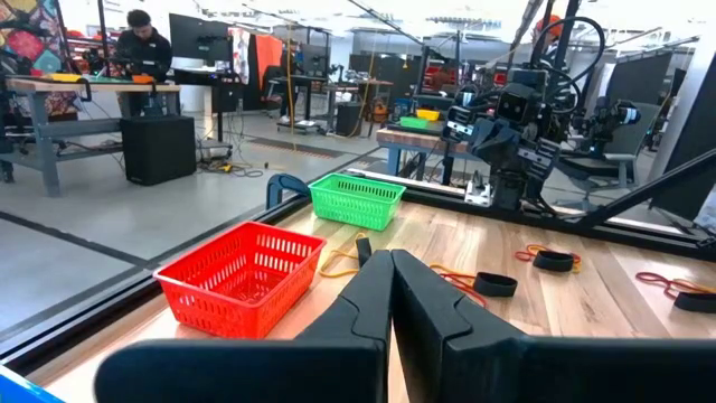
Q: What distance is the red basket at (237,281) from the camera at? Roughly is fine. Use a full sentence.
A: Relative to the camera, the red basket sits at a depth of 43 centimeters.
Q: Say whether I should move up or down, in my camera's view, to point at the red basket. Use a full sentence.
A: In the camera picture, the vertical way to aim at the red basket is down.
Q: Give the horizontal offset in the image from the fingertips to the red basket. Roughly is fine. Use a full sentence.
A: The lateral offset of the red basket from the gripper fingertips is 16 centimeters left.
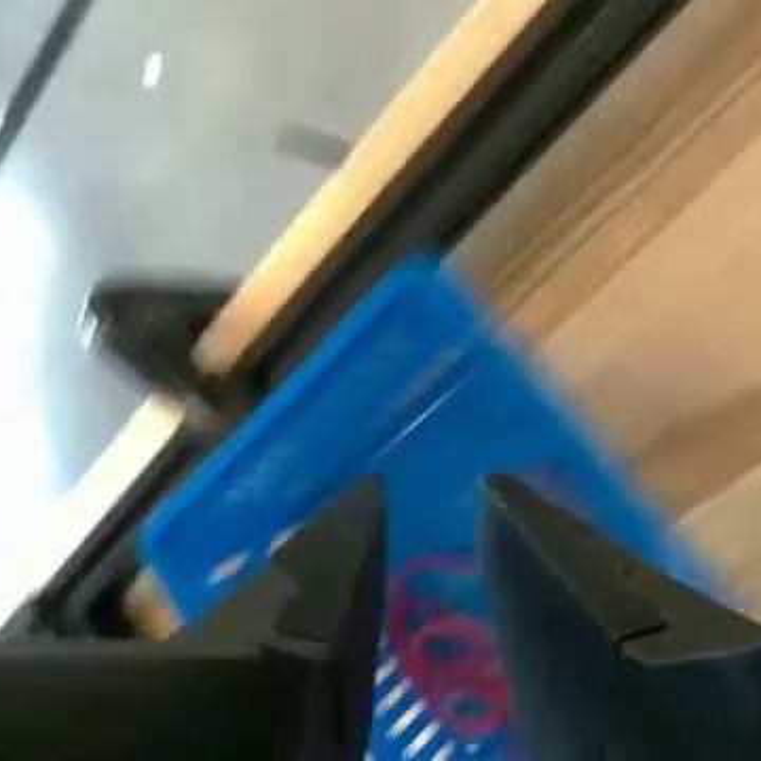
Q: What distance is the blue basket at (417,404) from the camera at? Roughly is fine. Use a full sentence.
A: Relative to the camera, the blue basket sits at a depth of 20 centimeters.
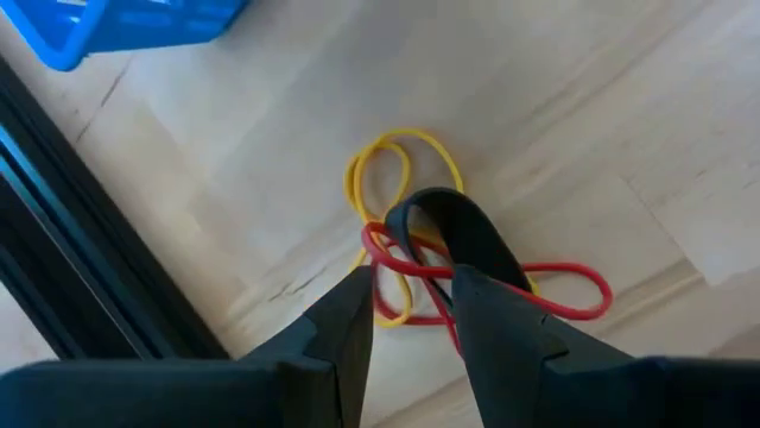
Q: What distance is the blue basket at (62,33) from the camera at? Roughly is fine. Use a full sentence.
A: Relative to the camera, the blue basket sits at a depth of 10 centimeters.
